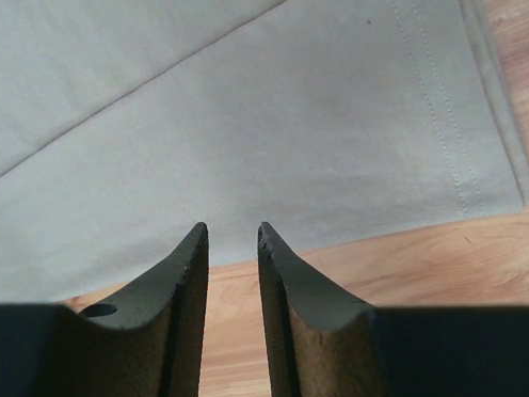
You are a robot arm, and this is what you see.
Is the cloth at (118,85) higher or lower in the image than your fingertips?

Higher

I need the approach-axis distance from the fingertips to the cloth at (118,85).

Approx. 104 mm

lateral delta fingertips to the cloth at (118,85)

Left 64 mm

